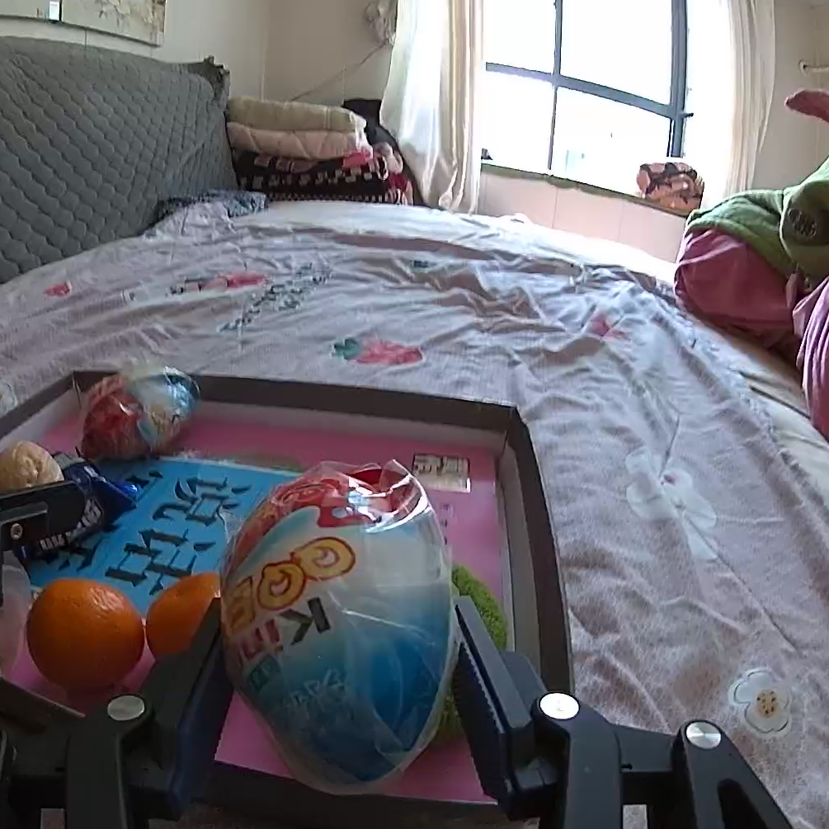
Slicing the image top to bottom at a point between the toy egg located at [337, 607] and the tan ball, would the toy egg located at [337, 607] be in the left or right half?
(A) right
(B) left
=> (A) right
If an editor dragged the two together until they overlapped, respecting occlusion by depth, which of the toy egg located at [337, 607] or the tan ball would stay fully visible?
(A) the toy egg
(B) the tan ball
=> (A) the toy egg
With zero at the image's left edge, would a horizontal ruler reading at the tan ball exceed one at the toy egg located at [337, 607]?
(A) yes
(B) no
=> (B) no
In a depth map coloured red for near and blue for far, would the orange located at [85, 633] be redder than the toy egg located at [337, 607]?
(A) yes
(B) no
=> (B) no
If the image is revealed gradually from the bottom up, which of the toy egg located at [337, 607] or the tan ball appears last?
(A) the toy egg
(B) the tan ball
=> (B) the tan ball
